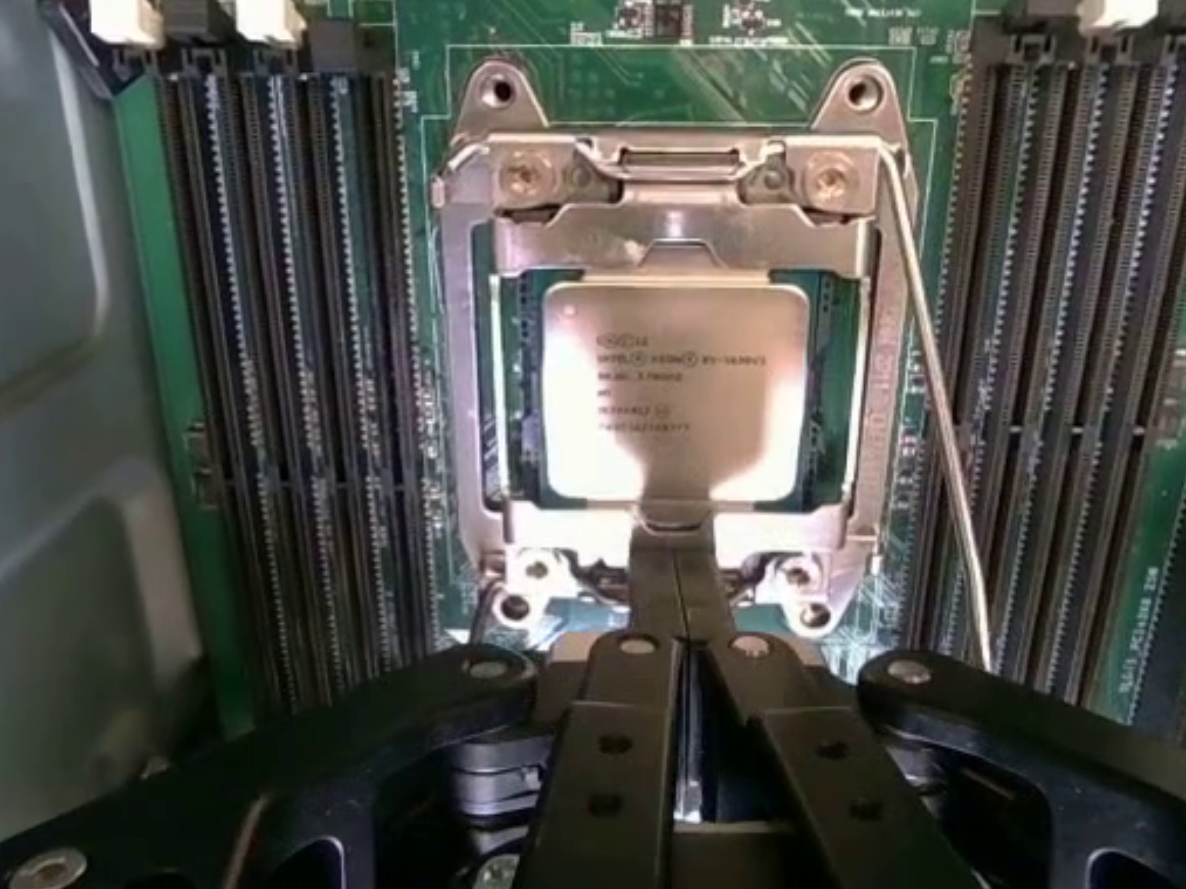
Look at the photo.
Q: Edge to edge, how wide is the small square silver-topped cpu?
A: 43 millimetres.
